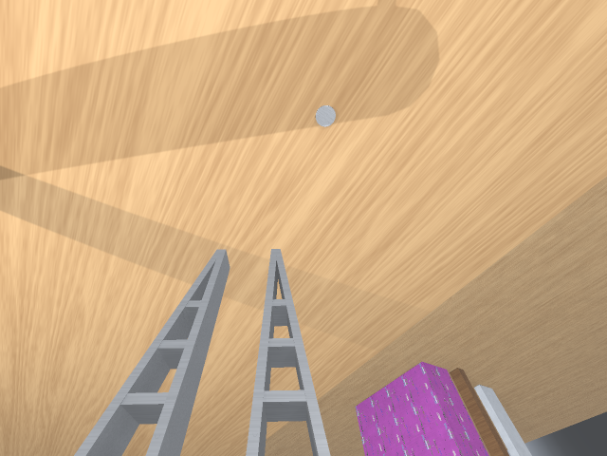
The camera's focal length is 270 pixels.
Is pixel (555, 307) located more distant from the camera compared to pixel (226, 67)?
Yes.

How far away does the coin at (325, 116) sit from the point where this was shot in millimetres? Number only.
351

Could you estimate how far pixel (350, 184) is from the camera in millimetres? Number only.
413

